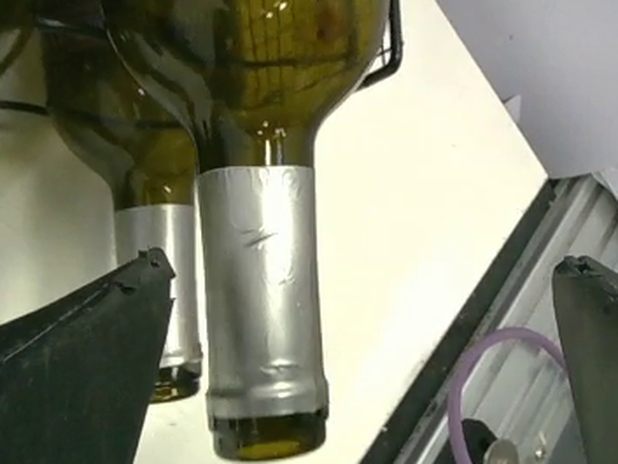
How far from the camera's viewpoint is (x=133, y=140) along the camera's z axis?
0.817 ft

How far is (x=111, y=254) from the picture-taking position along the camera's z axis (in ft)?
0.994

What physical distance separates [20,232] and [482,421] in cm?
27.3

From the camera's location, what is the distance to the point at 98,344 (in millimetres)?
118

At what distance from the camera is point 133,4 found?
0.506ft

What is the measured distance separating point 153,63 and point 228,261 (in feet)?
0.158

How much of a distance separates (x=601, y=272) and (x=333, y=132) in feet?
0.831

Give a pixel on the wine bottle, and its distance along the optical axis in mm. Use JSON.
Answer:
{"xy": [259, 4], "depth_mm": 147}

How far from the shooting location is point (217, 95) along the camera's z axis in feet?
0.505

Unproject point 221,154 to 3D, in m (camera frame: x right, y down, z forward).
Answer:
(-0.020, -0.018, 0.159)

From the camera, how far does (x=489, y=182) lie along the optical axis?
432 millimetres

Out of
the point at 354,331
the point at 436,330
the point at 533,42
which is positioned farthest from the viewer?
the point at 533,42

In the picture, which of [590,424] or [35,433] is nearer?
[35,433]

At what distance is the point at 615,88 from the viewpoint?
41.7cm

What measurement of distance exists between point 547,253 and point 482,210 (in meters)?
0.073

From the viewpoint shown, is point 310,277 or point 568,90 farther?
point 568,90

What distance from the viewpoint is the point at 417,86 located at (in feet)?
1.321

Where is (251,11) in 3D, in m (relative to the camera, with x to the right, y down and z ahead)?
(-0.012, -0.048, 0.148)
